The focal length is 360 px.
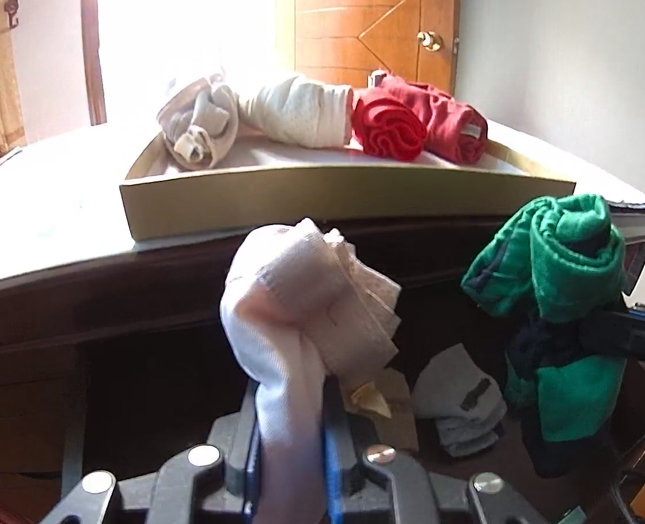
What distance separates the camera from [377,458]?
73mm

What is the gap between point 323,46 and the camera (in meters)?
1.20

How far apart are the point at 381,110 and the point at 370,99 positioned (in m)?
0.03

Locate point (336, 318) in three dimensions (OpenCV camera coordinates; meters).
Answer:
(0.004, 0.017, 0.108)

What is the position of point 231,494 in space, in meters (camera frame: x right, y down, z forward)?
(-0.019, 0.051, 0.063)

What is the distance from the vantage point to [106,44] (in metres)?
0.96

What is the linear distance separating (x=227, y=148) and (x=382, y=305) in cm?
20.7

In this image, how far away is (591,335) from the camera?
0.15 m

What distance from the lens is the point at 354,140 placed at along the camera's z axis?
36.9 cm

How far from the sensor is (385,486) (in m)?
0.07

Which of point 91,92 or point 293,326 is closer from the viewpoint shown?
point 293,326

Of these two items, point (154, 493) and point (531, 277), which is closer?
point (154, 493)

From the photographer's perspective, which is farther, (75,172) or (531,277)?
(75,172)

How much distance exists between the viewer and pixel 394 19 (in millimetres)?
968

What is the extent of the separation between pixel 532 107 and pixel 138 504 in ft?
3.68

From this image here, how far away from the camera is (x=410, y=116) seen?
31.4 cm

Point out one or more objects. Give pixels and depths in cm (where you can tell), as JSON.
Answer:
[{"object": "tray", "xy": [337, 199]}, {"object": "pink roll", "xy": [303, 303], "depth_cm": 10.3}]

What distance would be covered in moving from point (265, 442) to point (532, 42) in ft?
3.68
